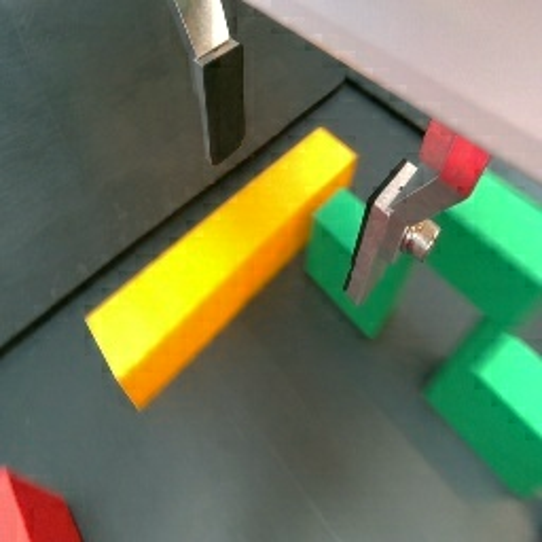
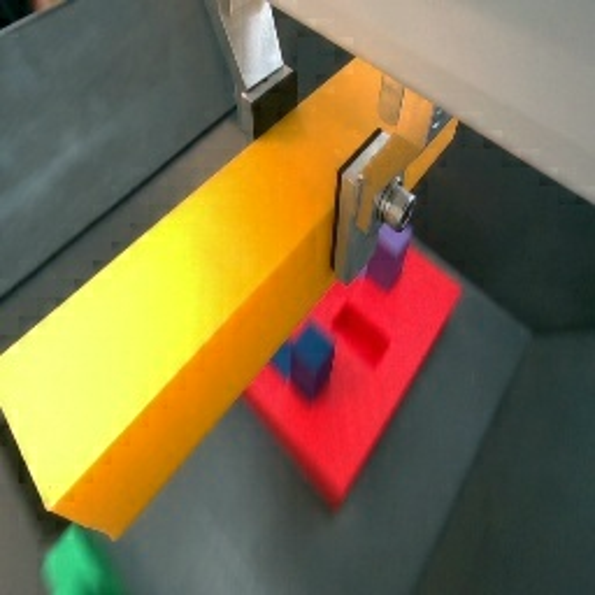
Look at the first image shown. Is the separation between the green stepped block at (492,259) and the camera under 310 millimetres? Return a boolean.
true
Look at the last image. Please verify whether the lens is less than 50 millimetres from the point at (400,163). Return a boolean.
false
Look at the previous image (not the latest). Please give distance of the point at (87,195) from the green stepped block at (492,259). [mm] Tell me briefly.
About 237 millimetres, straight-line.
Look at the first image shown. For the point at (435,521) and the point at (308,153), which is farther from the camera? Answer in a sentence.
I think the point at (308,153).
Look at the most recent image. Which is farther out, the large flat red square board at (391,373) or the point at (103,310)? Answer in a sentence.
I think the large flat red square board at (391,373).
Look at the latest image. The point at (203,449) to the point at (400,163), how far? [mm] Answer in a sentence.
It's about 346 millimetres.
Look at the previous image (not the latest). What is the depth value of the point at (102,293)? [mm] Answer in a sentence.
I'd estimate 235 millimetres.
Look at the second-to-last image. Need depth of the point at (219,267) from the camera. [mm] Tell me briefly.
Depth: 201 millimetres.
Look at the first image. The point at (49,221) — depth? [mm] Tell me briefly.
Estimated at 217 millimetres.
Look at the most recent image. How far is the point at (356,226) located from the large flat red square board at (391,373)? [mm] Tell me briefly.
~269 millimetres
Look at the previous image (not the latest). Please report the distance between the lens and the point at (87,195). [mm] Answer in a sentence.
It's 228 millimetres away.
